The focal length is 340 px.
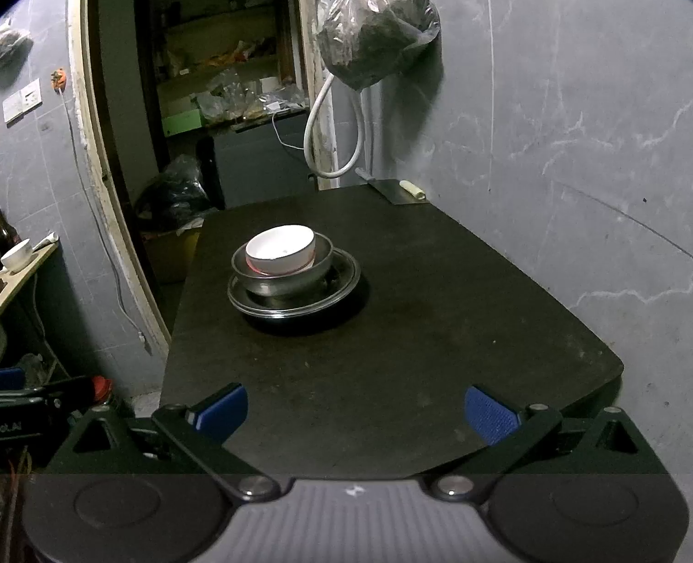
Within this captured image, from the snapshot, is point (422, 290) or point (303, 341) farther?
point (422, 290)

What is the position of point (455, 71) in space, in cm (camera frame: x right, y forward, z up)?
(17.9, 47.8, 35.9)

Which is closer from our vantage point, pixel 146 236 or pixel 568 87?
pixel 568 87

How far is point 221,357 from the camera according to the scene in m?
0.349

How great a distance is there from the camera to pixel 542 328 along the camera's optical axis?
1.130ft

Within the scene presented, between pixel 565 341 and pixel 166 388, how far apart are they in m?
0.438

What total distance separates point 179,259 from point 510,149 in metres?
1.868

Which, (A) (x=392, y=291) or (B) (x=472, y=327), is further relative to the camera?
(A) (x=392, y=291)

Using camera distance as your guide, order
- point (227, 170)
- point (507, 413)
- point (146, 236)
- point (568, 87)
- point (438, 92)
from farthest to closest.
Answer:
point (146, 236) → point (227, 170) → point (438, 92) → point (568, 87) → point (507, 413)

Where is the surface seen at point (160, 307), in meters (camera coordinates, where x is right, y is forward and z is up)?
(-0.715, 1.169, -0.091)

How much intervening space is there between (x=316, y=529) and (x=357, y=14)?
0.681m

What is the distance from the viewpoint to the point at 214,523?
4.1 cm

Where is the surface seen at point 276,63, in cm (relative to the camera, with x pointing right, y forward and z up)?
(-44.8, 180.5, 137.9)

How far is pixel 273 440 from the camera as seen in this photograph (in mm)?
259

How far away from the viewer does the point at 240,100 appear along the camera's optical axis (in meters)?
1.851

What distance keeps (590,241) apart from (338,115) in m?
0.834

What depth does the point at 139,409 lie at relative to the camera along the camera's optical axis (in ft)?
3.800

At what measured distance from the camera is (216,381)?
320mm

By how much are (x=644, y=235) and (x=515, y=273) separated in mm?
215

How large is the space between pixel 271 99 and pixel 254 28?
79.8 centimetres

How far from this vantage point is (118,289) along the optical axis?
0.996 m

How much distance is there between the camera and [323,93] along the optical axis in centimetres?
80.7

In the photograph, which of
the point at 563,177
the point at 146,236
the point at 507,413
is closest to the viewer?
the point at 507,413
